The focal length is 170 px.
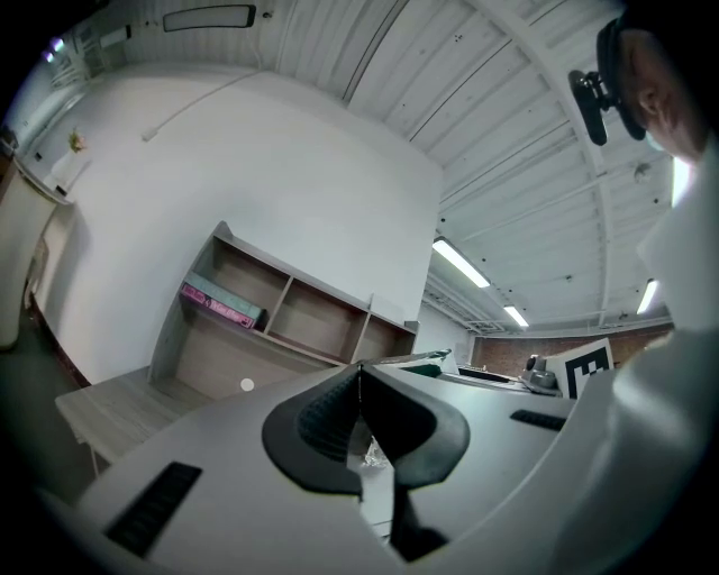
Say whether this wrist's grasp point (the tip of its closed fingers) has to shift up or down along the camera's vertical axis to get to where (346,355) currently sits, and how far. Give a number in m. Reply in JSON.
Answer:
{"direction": "down", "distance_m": 0.214}

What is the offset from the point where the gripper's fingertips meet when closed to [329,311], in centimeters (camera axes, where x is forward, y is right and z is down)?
(58.1, -12.6, 5.7)

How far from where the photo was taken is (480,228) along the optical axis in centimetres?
186.1

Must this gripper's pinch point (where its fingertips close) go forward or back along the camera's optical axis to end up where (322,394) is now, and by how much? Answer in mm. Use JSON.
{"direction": "back", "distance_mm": 37}

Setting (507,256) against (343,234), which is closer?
(343,234)

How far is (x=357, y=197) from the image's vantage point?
33.97 inches

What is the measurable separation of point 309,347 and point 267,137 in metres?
1.12

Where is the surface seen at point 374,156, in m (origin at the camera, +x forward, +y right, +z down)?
(0.994, 0.112, -0.881)

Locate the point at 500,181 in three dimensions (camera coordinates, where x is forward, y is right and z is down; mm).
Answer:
(1234, 1419, -1037)

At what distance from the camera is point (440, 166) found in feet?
4.53

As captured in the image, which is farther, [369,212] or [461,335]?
[461,335]

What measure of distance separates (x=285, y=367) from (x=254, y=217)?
2.054 ft

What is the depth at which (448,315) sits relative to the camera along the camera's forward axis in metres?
4.31

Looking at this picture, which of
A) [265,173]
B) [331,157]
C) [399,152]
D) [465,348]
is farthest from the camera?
[465,348]

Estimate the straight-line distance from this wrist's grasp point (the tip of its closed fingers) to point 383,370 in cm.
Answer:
1.3

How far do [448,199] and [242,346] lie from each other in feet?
7.33

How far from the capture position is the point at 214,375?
463mm

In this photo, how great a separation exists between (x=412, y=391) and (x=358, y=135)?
1.45 m

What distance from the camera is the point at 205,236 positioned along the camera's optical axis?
0.53 m

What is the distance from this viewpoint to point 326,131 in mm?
870

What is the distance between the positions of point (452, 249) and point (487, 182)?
82.1 centimetres

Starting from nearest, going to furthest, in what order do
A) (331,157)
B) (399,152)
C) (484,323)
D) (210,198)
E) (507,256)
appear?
(210,198) < (331,157) < (399,152) < (507,256) < (484,323)

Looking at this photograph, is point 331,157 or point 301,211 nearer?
point 301,211

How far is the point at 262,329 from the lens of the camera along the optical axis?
503 millimetres

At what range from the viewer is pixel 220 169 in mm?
575

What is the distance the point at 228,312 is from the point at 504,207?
2.45 meters

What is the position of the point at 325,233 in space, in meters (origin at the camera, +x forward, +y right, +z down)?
(0.748, -0.151, -0.239)
